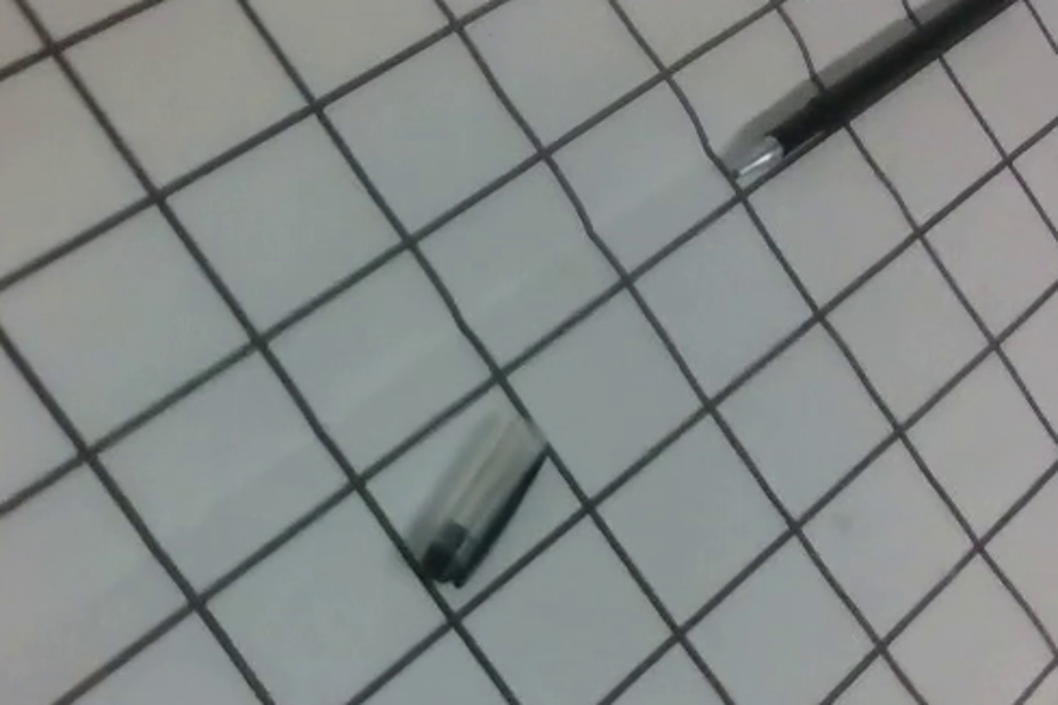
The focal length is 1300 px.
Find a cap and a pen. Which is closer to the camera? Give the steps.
Cap: pixel (479, 509), depth ≈ 35.9 cm
Pen: pixel (875, 70), depth ≈ 44.3 cm
Depths: 35.9 < 44.3
Closer: cap
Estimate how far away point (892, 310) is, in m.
0.436
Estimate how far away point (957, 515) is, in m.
0.427
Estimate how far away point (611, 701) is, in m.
0.365
